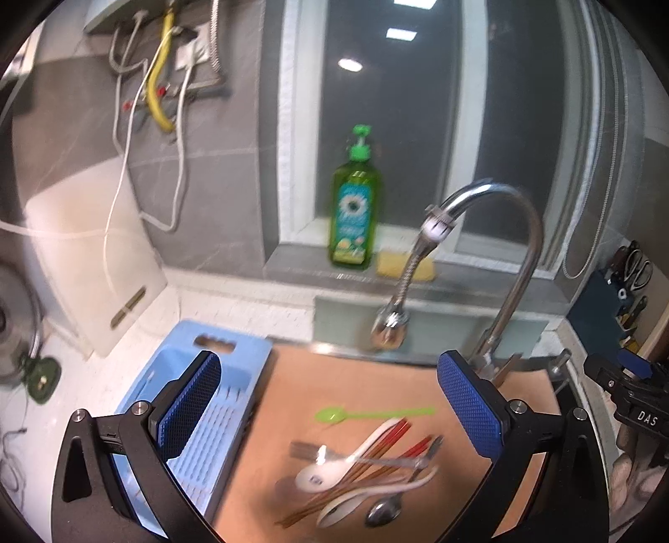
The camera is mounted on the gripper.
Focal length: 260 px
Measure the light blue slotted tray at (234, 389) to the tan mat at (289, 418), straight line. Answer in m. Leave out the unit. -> 0.102
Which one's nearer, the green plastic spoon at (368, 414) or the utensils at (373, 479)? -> utensils
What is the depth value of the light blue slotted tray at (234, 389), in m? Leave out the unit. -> 0.357
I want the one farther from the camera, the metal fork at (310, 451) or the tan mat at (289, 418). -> tan mat
